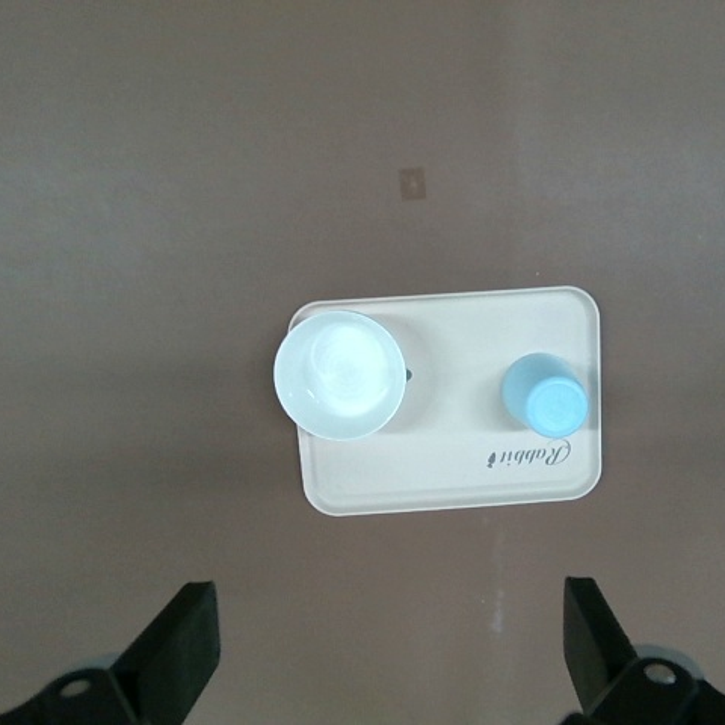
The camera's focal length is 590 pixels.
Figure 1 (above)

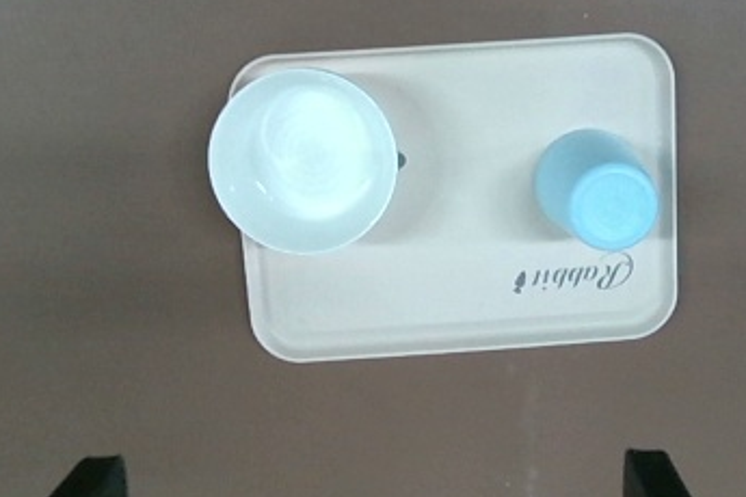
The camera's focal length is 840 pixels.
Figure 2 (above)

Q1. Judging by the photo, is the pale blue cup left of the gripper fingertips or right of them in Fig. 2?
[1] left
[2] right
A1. 2

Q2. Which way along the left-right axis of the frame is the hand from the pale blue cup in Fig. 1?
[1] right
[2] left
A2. 2

